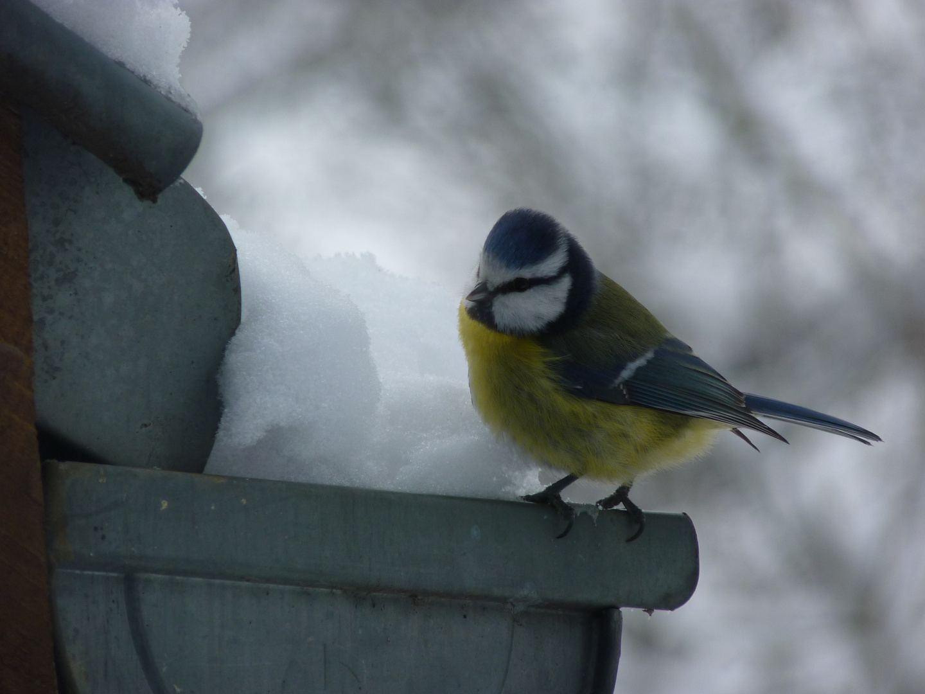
Q: What's the depth of the blue tit at (592,368) in this frame? Tell me briefly.
A: 316mm, roughly.
Q: What distance separates the surface at (45,53) from the camera? Tell me briefly.
A: Maybe 206mm.
Q: The surface at (121,558) is less than 100mm from camera, true? Answer yes or no.
A: no
Q: Between the surface at (351,416) and the blue tit at (592,368), how far is it? Tell me briefly.
A: Roughly 85mm in a straight line.
Q: In this picture, how far from the camera is the surface at (351,416)? Answer in a sentence.
A: I'd say 251mm.
